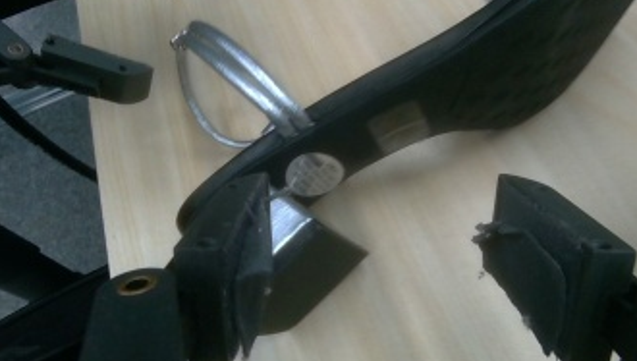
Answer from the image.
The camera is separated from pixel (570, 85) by 194 mm.
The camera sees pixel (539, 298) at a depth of 80 mm.
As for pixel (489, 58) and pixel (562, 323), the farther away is pixel (489, 58).
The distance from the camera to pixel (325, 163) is 160 mm.
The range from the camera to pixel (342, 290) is 180 mm.
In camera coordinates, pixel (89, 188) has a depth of 992 mm.
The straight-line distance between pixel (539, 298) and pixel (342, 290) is 108 mm.
